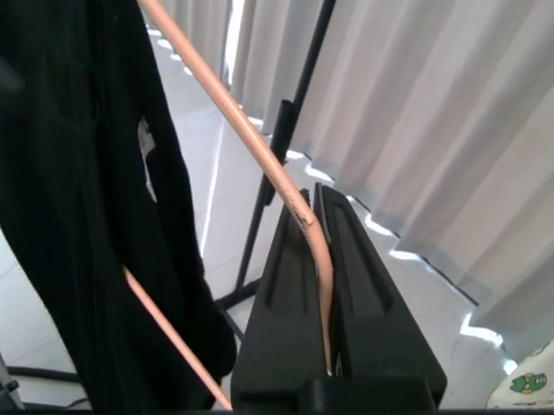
Depth comparison between the spot at 211,262 and the spot at 253,63: which is farther? spot at 253,63
Verify: the spot at 498,98 has smaller depth from the camera than the spot at 375,211. (Y/N) Y
how far away is the spot at 533,236 from the camera in this shot
(Unit: m) Just the number. 1.13
